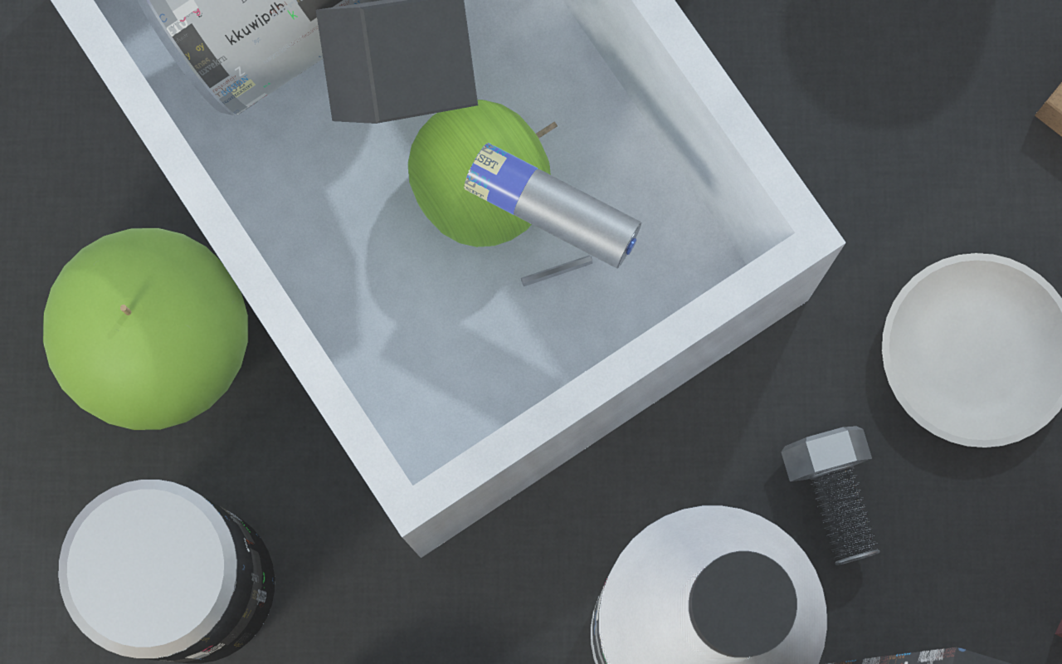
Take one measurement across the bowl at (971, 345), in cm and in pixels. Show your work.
Real size ≈ 8.2 cm
Edges: (971, 254), (971, 446)
Size in pixels = 446 − 254 = 192 px
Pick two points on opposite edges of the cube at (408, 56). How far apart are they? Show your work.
Real size ≈ 5.9 cm
Edges: (324, 69), (469, 48)
Size in pixels = √((469 − 324)² + (69 − 48)²) = 147 px
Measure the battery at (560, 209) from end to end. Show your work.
Real size ≈ 7.1 cm
Edges: (473, 164), (632, 247)
Size in pixels = √((632 − 473)² + (247 − 164)²) = 179 px
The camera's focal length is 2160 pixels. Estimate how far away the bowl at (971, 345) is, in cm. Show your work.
Depth = focal length × real size / size in pixels = 2160 × 8.2 / 192 = 92.2 cm
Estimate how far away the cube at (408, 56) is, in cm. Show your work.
Depth = focal length × real size / size in pixels = 2160 × 5.9 / 147 = 86.7 cm
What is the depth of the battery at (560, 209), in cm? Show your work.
Depth = focal length × real size / size in pixels = 2160 × 7.1 / 179 = 85.7 cm
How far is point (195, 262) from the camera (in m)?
0.873
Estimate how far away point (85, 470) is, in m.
0.923
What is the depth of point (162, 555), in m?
0.795
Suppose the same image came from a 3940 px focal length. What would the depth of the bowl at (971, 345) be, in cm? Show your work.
Depth = focal length × real size / size in pixels = 3940 × 8.2 / 192 = 168.3 cm
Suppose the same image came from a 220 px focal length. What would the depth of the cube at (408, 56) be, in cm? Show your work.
Depth = focal length × real size / size in pixels = 220 × 5.9 / 147 = 8.8 cm
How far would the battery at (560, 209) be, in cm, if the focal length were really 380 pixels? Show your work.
Depth = focal length × real size / size in pixels = 380 × 7.1 / 179 = 15.1 cm
